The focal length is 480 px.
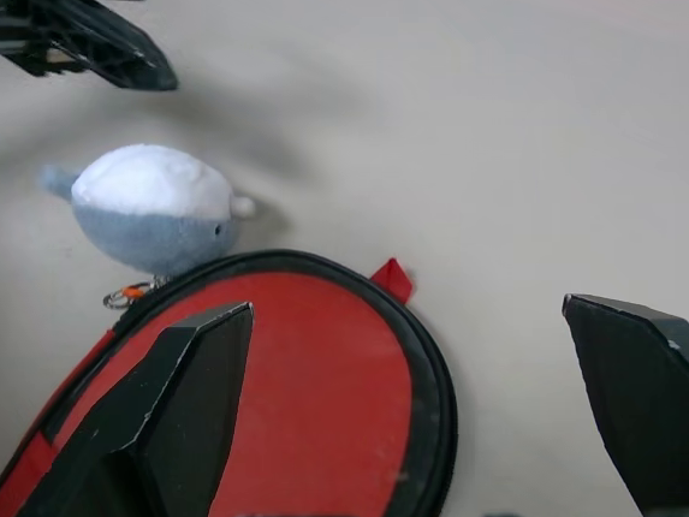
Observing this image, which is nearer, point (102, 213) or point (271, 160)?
point (102, 213)

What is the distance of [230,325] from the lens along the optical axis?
0.293ft

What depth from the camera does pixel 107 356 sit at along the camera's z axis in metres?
0.233

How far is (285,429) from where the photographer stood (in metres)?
0.212

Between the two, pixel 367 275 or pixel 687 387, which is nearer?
pixel 687 387

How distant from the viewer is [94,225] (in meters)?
0.245

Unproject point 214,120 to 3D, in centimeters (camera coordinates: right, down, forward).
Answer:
(-9.9, -10.5, 36.4)

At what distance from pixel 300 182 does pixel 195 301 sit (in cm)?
11.1

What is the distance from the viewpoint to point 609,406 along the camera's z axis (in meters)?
0.084

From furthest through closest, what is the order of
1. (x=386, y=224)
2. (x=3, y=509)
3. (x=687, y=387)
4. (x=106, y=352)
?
(x=386, y=224)
(x=106, y=352)
(x=3, y=509)
(x=687, y=387)

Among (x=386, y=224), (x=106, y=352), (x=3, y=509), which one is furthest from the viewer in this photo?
(x=386, y=224)

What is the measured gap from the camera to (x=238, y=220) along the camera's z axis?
0.287m

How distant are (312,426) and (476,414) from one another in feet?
0.248

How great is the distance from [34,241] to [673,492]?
0.341m

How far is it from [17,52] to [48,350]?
6.26 inches

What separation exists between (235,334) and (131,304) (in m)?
0.190

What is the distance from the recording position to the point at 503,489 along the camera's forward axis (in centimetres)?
19.7

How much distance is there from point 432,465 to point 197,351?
0.157 metres

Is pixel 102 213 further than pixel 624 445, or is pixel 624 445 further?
pixel 102 213

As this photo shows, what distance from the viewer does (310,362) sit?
22.9 cm

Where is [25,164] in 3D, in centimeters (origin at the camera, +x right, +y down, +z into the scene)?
(-23.0, -6.8, 34.6)

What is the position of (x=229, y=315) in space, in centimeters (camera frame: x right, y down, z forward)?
(-2.2, 1.1, 9.1)

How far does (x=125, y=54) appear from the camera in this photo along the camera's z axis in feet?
0.818
